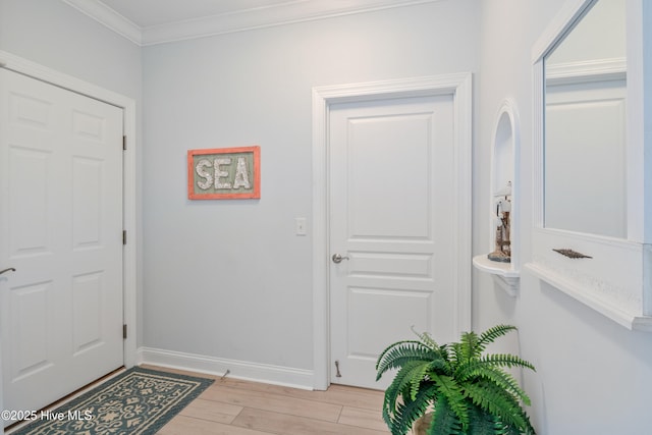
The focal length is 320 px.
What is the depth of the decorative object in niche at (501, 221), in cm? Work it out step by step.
Opposite edges: (508, 180), (501, 262)
Real size ≈ 37.1 cm
Size in the image = √((508 − 501)² + (262 − 180)²) = 82 px
Distance from the camera = focal length × real size / size in the image = 320 × 37.1 / 82 = 144.8 cm
